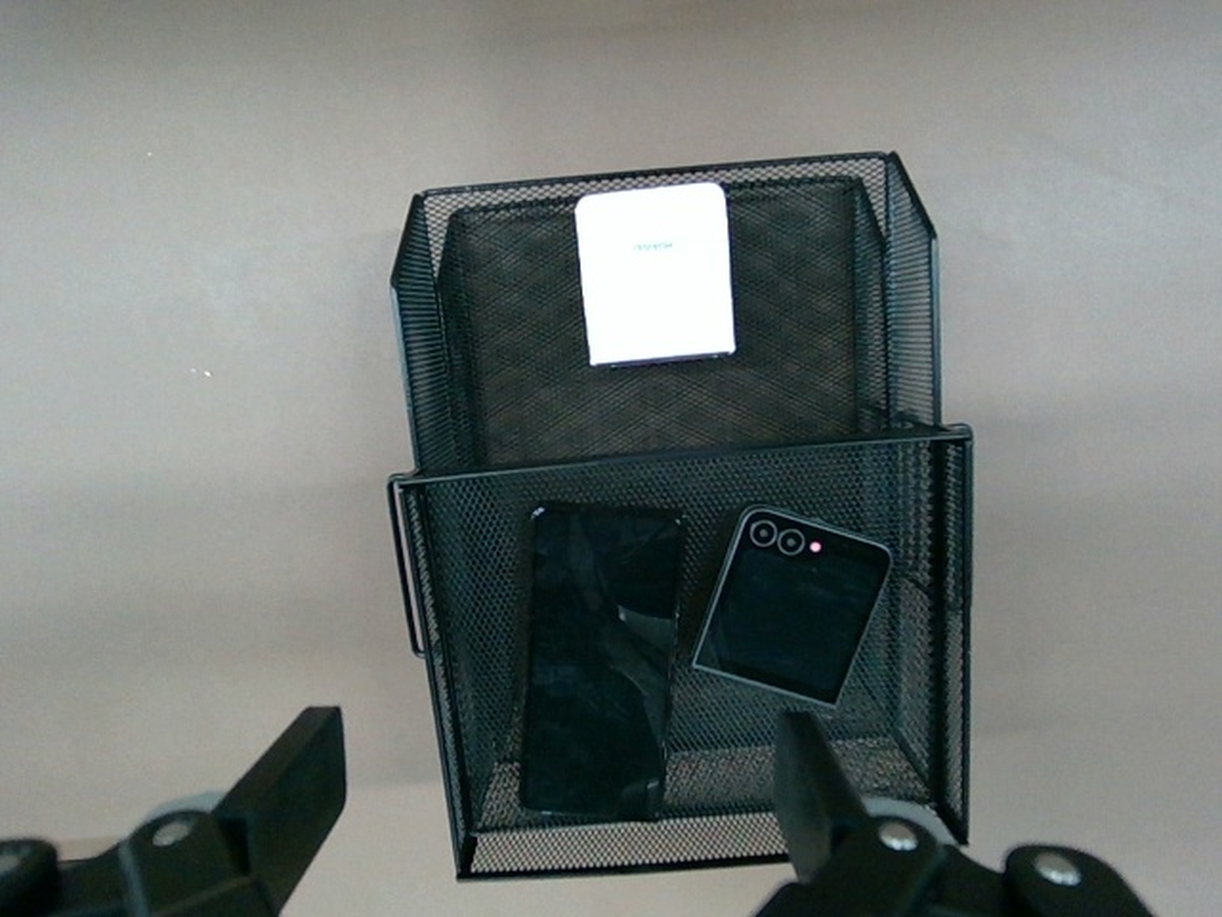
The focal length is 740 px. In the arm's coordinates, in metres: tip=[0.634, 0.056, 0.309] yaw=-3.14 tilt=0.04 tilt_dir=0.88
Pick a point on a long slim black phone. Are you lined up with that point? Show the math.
Long slim black phone: at (604, 562)
Going straight down, the gripper lands at: (598, 533)
Gap right in the image: about 0.002 m
Gap up in the image: about -0.013 m
Image right, in the arm's axes = (cos(yaw), sin(yaw)) = (cos(-3.14), sin(-3.14)) = (-1.000, -0.002)
Image up, in the arm's axes = (-sin(yaw), cos(yaw)) = (0.002, -1.000)
Move = gap right * image right + gap up * image up = 0.002 * (-1.000, -0.002) + (-0.013) * (0.002, -1.000) = (-0.002, 0.013) m
Target = tip + move = (0.634, 0.056) + (-0.002, 0.013) = (0.632, 0.069) m
Distance to move = sqrt((-0.002)^2 + 0.013^2) = 0.013 m
Lined up (within 0.02 m)? 0.013 < 0.02, so yes
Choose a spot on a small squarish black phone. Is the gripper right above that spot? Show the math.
Small squarish black phone: at (799, 583)
Going straight down, the gripper lands at: (598, 533)
Gap right in the image: about 0.090 m
Gap up in the image: about -0.021 m
Image right, in the arm's axes = (cos(yaw), sin(yaw)) = (cos(-3.14), sin(-3.14)) = (-1.000, -0.002)
Image up, in the arm's axes = (-sin(yaw), cos(yaw)) = (0.002, -1.000)
Move = gap right * image right + gap up * image up = 0.090 * (-1.000, -0.002) + (-0.021) * (0.002, -1.000) = (-0.090, 0.021) m
Target = tip + move = (0.634, 0.056) + (-0.090, 0.021) = (0.544, 0.077) m
Distance to move = sqrt((-0.090)^2 + 0.021^2) = 0.092 m
Lined up (within 0.02 m)? 0.092 >= 0.02, so no
